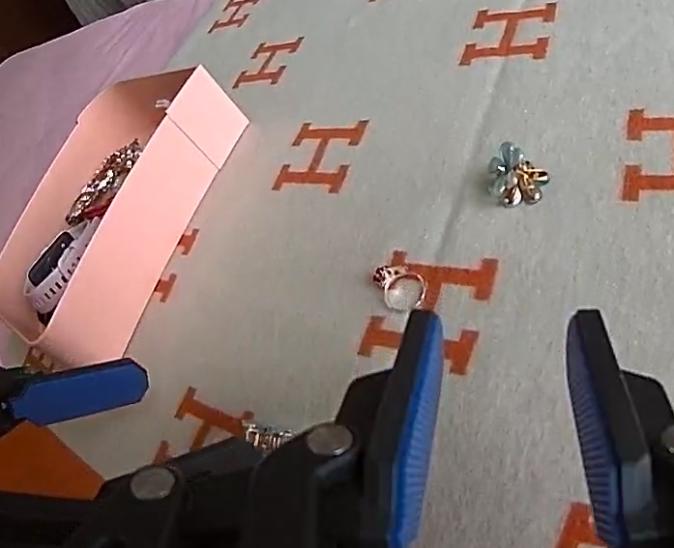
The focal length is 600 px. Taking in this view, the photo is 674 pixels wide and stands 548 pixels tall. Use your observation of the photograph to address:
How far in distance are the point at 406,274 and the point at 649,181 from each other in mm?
97

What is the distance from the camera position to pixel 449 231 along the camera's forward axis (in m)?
0.226

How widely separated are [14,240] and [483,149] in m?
0.315

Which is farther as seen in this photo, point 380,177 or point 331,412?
point 380,177

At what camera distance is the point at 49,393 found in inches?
8.23

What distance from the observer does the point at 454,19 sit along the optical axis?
11.65 inches

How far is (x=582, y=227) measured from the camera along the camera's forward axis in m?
0.194

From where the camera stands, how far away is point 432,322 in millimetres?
119

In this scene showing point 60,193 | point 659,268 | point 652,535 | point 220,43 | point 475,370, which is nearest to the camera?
point 652,535

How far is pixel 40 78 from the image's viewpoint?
4.055 feet

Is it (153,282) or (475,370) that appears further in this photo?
(153,282)

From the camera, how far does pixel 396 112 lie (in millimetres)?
279

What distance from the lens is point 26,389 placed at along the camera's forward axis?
20.2 centimetres

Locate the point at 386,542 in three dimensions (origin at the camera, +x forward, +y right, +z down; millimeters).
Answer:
(74, 5, 36)

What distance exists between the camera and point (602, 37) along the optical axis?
9.13 inches

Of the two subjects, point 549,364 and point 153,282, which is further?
point 153,282

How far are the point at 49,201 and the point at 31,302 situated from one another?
0.086 meters

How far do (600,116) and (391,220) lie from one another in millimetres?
97

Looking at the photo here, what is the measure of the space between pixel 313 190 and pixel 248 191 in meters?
0.047

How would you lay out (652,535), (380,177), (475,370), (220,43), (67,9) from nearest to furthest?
(652,535)
(475,370)
(380,177)
(220,43)
(67,9)

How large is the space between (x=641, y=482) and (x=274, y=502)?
0.049 m

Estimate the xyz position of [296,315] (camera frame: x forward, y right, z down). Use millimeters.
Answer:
(249, -17, 18)

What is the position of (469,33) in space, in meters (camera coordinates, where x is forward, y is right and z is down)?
(0.282, 0.066, -0.124)
